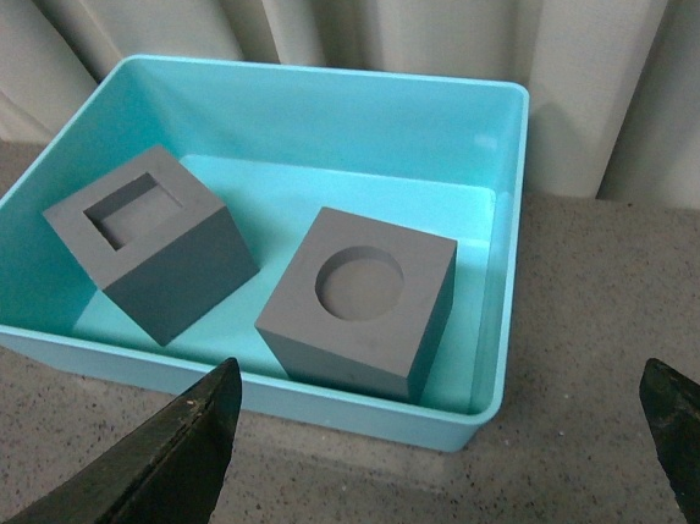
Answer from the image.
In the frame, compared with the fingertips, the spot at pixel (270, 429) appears lower.
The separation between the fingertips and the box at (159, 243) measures 0.255 metres.
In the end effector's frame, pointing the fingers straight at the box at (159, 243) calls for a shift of 0.153 metres left and 0.071 metres down.
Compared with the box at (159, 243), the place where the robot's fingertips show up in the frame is lower.
